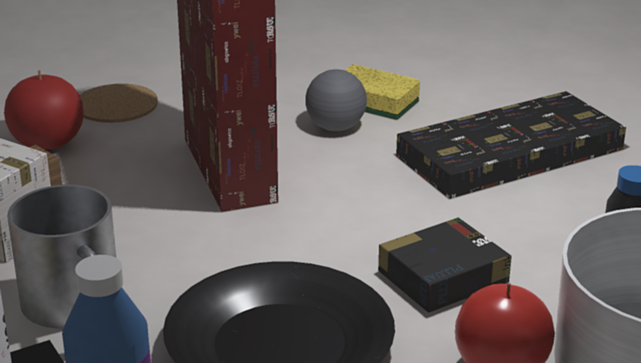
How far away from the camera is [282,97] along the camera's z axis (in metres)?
1.391

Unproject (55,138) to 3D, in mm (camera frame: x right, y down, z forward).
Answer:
(-273, -44, 1250)

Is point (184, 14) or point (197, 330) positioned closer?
point (197, 330)

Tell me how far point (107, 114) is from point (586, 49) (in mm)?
601

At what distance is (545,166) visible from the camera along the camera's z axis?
1237 mm

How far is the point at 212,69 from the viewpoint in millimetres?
1106

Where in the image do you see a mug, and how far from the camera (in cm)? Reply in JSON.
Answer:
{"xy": [57, 253], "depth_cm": 97.0}

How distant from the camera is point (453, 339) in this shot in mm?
995

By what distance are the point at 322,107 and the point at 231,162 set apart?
171mm

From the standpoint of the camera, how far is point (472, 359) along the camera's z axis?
0.926 metres

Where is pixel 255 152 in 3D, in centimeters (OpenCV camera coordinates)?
(-6.2, -2.8, 114.9)

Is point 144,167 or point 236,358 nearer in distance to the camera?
point 236,358

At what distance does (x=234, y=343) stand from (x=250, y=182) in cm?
22.3

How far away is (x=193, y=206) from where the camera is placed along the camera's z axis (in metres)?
1.180

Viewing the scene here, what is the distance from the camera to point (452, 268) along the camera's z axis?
1034 millimetres

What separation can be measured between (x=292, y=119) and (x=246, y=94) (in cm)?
23.1

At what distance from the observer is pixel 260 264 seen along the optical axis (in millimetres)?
1053

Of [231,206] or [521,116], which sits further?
[521,116]

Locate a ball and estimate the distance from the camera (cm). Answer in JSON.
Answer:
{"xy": [335, 100], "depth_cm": 127.7}
